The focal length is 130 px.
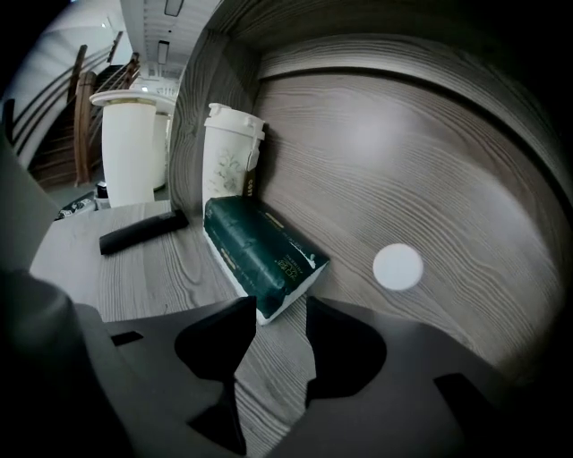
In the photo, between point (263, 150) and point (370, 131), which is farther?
point (263, 150)

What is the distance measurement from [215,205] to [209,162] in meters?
0.070

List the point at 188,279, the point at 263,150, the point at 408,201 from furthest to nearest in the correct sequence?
the point at 263,150
the point at 188,279
the point at 408,201

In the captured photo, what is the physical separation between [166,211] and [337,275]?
1.006 feet

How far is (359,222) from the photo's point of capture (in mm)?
123

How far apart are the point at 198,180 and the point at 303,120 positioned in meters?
0.198

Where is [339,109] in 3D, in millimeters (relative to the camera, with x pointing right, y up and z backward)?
(55, 124, -107)

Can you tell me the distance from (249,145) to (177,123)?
0.423 feet

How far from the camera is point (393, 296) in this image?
0.358 feet

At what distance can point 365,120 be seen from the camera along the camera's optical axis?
0.312 ft

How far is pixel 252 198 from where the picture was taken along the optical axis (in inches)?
8.40

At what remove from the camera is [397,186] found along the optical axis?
9.4 cm

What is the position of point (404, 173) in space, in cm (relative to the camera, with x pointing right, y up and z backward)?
(9.9, 4.8, -8.7)

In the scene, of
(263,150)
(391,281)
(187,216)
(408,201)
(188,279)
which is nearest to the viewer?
(408,201)

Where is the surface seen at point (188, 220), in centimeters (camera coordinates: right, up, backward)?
(-18.4, 1.8, -22.3)

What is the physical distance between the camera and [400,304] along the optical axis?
104 millimetres

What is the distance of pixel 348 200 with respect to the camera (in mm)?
127

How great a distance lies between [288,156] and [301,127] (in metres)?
0.039

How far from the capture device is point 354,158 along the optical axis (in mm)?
113

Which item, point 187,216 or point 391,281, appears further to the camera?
point 187,216

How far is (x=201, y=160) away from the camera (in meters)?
0.197

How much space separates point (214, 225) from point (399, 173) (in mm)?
197

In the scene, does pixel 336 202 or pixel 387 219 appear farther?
pixel 336 202
